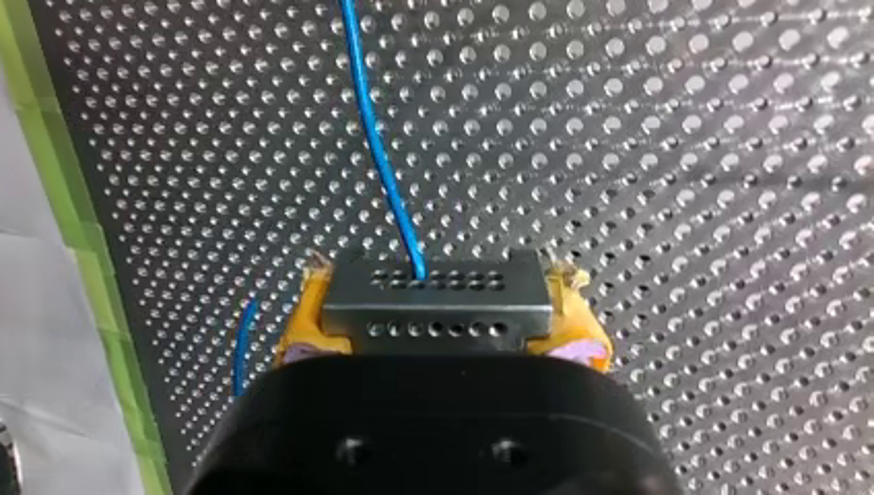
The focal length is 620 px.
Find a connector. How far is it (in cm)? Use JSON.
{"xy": [433, 289], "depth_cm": 11.8}
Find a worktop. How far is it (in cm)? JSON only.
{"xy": [668, 155], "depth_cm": 33.6}
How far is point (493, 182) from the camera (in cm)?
37.7
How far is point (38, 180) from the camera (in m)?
0.530
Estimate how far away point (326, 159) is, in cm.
41.3
